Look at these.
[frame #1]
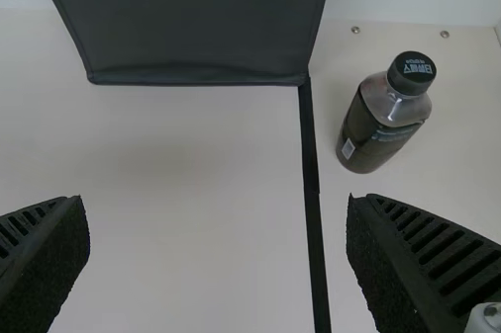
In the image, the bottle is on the right.
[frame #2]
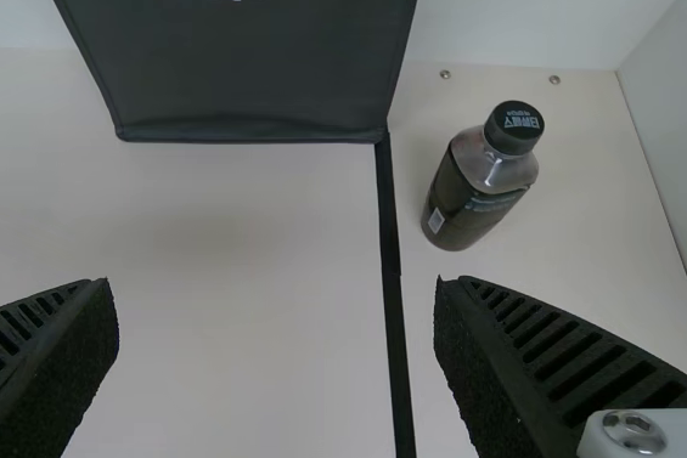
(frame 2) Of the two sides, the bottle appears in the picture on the right.
